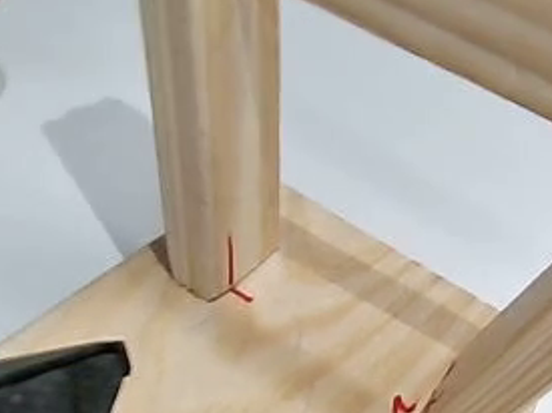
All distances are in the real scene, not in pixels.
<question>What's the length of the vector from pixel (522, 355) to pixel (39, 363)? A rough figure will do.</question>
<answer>Roughly 10 centimeters in a straight line.</answer>
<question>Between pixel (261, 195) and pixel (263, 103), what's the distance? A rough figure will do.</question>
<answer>roughly 3 centimeters</answer>
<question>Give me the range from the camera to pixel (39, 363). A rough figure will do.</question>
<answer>That's 8 centimeters.</answer>
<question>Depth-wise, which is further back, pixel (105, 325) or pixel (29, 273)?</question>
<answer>The more distant is pixel (29, 273).</answer>
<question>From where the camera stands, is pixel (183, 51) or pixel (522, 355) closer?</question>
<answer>Pixel (522, 355) is in front.</answer>
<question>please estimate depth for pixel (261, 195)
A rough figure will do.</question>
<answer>About 20 centimeters from the camera.</answer>
